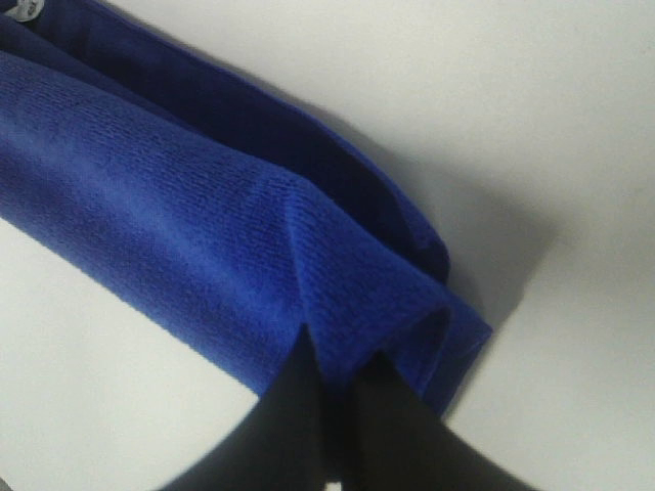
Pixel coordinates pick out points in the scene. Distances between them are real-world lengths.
[request] What's the length of the vector from the point at x=338, y=356 to the point at x=517, y=251?
[reply] Approx. 82 mm.
[request] What's the range from the camera to the point at x=418, y=64?
[reply] Approx. 157 mm.
[request] Ranking the point at x=338, y=356 and the point at x=494, y=133 by distance from the camera, which comes out farther?
[reply] The point at x=494, y=133.
[request] Can you tell how far the point at x=583, y=69 is from the camera?
[reply] Approx. 136 mm.
[request] How much greater is the camera distance to the point at x=261, y=102 than to the point at x=591, y=64?
[reply] Approx. 45 mm.
